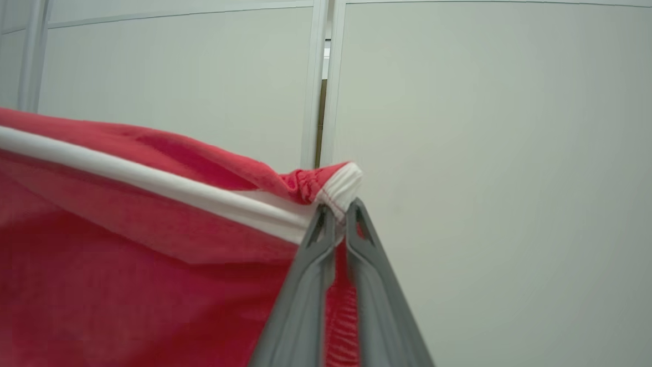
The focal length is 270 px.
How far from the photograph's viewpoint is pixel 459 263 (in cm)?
62.0

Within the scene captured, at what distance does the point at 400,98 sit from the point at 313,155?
259 mm

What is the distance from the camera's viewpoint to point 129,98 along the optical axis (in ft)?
2.665

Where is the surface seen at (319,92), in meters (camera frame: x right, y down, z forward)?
(-0.018, -0.236, 0.712)

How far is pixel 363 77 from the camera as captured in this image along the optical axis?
68.9 centimetres

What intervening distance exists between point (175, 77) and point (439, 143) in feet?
2.459

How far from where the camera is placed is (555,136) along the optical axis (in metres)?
0.601

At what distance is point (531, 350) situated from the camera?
1.910 feet

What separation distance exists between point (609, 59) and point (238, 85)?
0.907 metres

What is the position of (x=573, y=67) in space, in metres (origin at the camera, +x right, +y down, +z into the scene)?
(0.570, -0.267, 0.600)

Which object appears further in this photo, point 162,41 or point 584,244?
point 162,41

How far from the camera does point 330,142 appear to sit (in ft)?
2.282

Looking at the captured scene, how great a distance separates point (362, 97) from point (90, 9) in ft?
3.067

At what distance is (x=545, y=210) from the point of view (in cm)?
59.4

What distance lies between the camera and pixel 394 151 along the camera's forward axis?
664 mm

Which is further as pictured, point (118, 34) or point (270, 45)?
point (118, 34)

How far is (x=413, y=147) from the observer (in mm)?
656

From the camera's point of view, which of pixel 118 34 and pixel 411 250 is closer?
pixel 411 250

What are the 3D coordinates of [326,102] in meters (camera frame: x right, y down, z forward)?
(-0.001, -0.210, 0.708)

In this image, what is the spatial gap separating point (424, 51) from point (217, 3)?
23.19 inches

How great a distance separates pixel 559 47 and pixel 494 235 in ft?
1.517
